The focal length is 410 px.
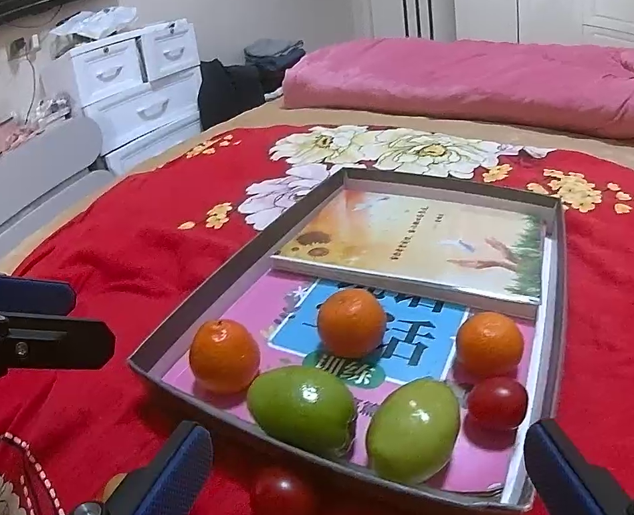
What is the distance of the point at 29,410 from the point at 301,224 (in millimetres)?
283

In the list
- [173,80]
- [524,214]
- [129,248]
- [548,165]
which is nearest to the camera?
[524,214]

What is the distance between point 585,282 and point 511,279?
6.5 cm

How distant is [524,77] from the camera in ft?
2.079

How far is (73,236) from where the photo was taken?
17.82 inches

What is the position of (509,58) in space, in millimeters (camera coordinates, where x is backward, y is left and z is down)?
(-704, -373, -423)

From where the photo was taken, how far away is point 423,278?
10.93 inches

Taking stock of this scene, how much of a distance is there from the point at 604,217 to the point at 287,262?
30.1cm

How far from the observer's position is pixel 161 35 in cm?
134.3

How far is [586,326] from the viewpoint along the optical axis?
0.224 m

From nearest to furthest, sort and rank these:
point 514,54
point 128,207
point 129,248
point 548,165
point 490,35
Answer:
point 129,248 → point 548,165 → point 128,207 → point 514,54 → point 490,35

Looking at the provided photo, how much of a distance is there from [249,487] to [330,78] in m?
0.809

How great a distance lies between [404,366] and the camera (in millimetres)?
227

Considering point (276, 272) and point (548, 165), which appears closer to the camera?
point (276, 272)

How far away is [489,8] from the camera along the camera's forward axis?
6.793 ft

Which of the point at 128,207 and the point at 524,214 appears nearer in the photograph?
the point at 524,214

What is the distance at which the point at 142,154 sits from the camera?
1.408 metres

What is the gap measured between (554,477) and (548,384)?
0.390ft

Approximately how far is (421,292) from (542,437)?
19.1 cm

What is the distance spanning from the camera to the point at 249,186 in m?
0.476

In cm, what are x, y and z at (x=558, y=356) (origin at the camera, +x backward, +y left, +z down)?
(-17.8, -12.2, 4.8)

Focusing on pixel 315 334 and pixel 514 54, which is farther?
pixel 514 54

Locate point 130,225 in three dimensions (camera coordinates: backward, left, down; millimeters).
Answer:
(-441, 217, -42)
